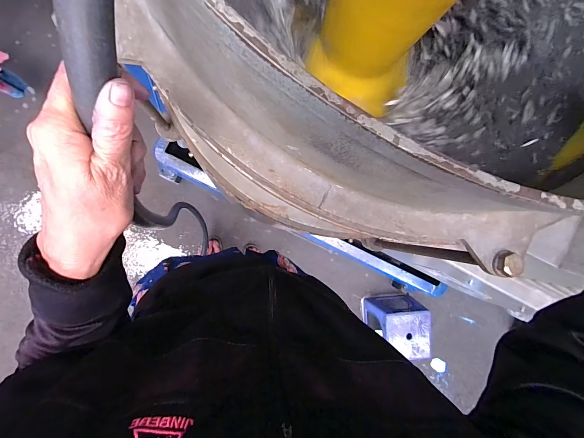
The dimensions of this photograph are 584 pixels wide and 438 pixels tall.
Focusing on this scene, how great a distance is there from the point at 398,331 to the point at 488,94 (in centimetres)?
113.8

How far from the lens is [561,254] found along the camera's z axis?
496 mm

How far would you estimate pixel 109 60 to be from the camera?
0.502ft

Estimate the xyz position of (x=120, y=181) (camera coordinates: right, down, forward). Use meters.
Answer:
(-0.105, -0.023, 0.185)

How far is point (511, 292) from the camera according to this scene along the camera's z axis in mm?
701

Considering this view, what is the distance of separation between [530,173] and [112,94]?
18.98 inches

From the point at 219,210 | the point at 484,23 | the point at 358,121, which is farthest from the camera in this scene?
the point at 219,210

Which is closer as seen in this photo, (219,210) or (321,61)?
(321,61)

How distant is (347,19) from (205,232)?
36.87 inches

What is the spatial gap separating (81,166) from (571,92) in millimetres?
604

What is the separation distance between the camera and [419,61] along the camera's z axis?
642 mm

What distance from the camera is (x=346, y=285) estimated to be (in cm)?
151.7

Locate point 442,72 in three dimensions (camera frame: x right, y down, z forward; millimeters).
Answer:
(281, -273, 563)

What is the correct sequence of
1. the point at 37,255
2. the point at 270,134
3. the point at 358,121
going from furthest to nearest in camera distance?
1. the point at 270,134
2. the point at 37,255
3. the point at 358,121

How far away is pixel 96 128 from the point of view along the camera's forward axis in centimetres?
16.3

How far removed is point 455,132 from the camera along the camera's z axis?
1.399 feet

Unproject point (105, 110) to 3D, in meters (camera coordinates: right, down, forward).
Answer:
(-0.099, -0.058, 0.160)

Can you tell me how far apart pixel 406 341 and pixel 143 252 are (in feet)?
3.982

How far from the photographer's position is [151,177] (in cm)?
129.2

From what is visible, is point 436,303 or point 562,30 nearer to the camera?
point 562,30

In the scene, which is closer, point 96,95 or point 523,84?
point 96,95

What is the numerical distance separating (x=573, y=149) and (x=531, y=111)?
0.246 feet

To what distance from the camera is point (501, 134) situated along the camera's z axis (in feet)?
1.388
